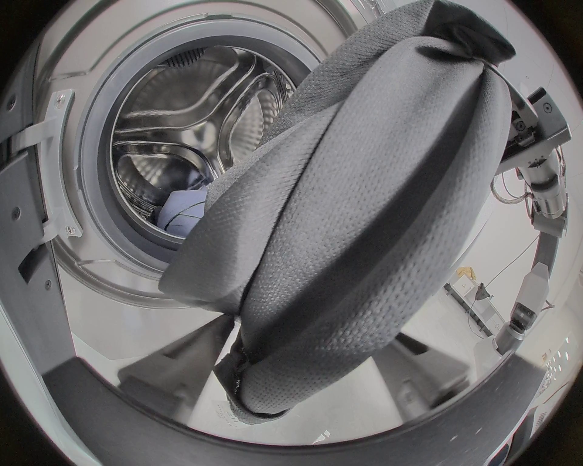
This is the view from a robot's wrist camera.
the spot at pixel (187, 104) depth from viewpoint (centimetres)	24.6
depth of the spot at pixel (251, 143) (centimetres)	41.9
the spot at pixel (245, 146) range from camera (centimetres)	41.2
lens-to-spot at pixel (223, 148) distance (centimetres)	37.0
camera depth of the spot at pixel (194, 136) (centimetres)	30.6
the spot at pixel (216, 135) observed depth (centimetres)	33.2
